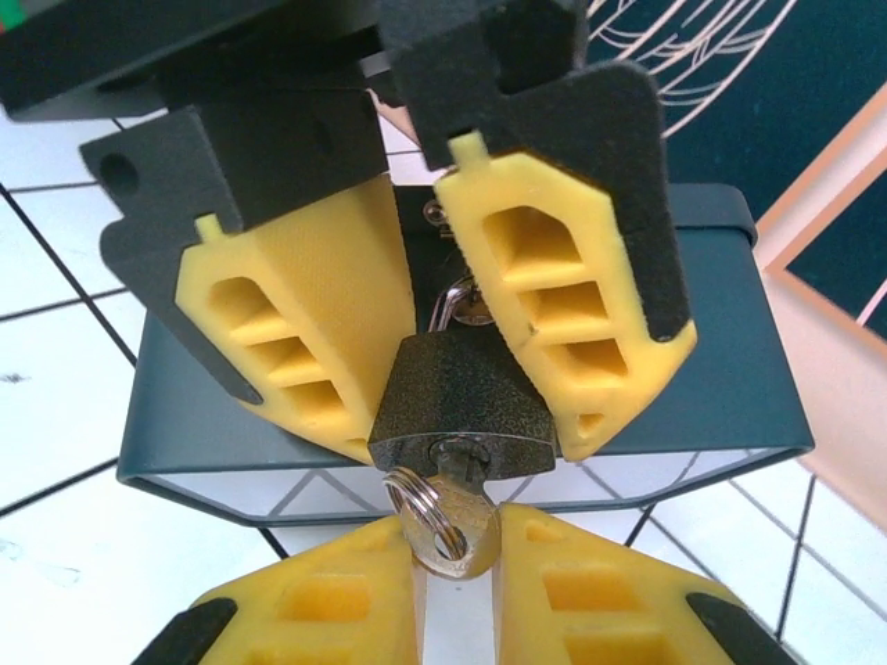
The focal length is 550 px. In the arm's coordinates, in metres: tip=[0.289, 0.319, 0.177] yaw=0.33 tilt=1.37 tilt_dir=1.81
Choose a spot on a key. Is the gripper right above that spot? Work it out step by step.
Key: at (451, 525)
Going straight down, the gripper lands at: (455, 540)
Offset right in the image ≈ -0.004 m
Offset up in the image ≈ -0.004 m
Image right, in the arm's axes = (cos(yaw), sin(yaw)) = (cos(0.33), sin(0.33)) = (0.946, 0.324)
Image up, in the arm's axes = (-sin(yaw), cos(yaw)) = (-0.324, 0.946)
Move = offset right × image right + offset up × image up = -0.004 × (0.946, 0.324) + (-0.004) × (-0.324, 0.946) = (-0.002, -0.005) m
Target = tip + move = (0.289, 0.319) + (-0.002, -0.005) = (0.287, 0.314) m
Length of the move = √((-0.002)² + (-0.005)²) = 0.005 m
Lined up (within 0.02 m)? 0.005 < 0.02, so yes
